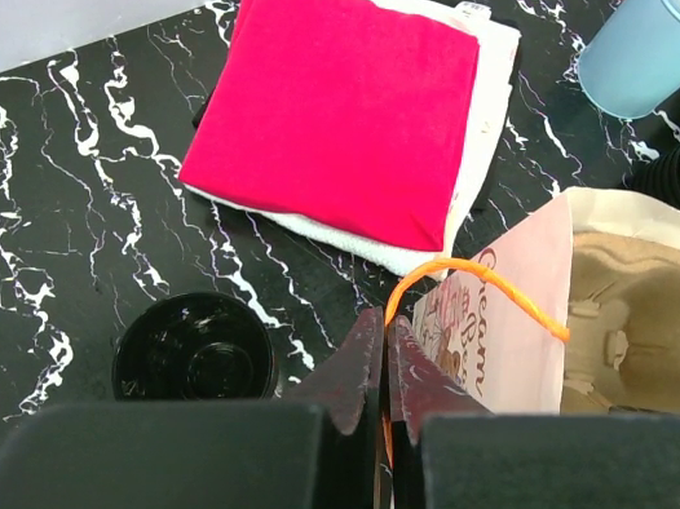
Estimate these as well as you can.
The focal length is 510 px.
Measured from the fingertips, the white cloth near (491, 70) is 42 centimetres away.
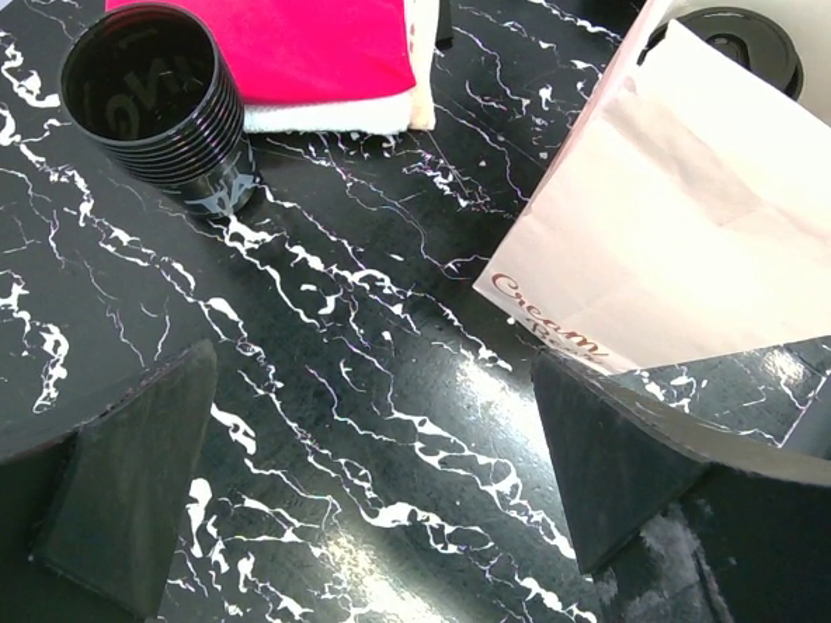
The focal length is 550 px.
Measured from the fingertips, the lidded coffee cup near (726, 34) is 31 centimetres away.
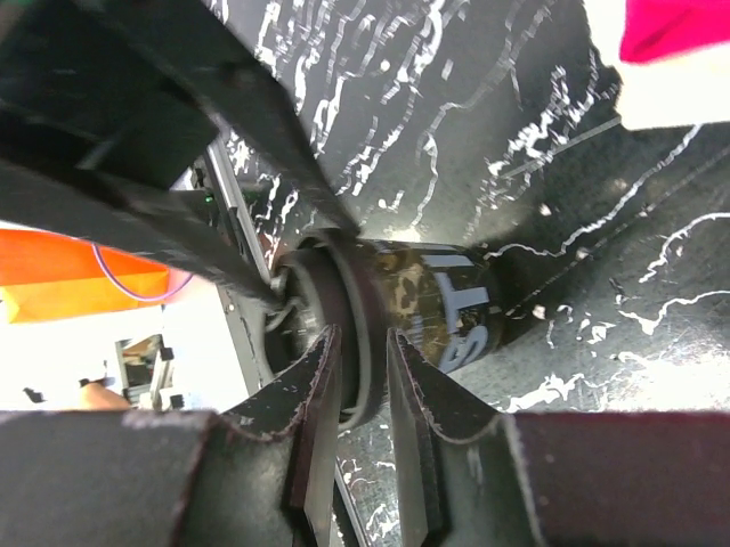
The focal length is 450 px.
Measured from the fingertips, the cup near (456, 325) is 6 centimetres away.
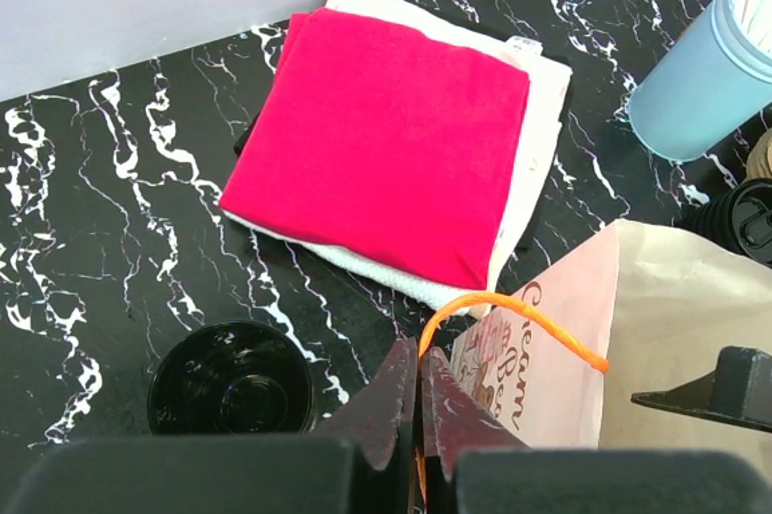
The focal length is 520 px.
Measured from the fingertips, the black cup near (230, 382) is 27 centimetres away.
